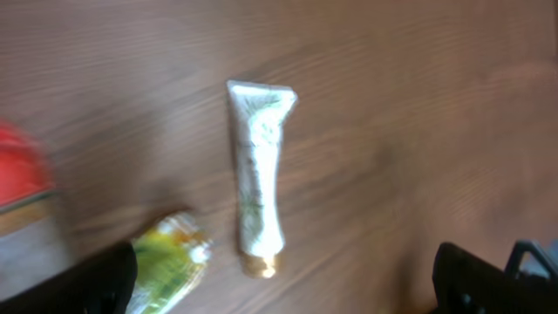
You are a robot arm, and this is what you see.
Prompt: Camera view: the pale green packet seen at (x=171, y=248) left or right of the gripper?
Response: The pale green packet seen at (x=171, y=248)? left.

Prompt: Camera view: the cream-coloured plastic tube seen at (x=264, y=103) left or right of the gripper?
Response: The cream-coloured plastic tube seen at (x=264, y=103)? left.

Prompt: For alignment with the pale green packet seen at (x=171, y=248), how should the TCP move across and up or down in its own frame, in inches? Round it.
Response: Move 4 inches to the left and 5 inches down.

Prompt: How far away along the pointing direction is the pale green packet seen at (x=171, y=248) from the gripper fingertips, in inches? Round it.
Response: 5 inches.

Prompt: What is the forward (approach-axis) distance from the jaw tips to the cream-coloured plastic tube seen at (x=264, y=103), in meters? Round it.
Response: Estimated 0.22 meters.

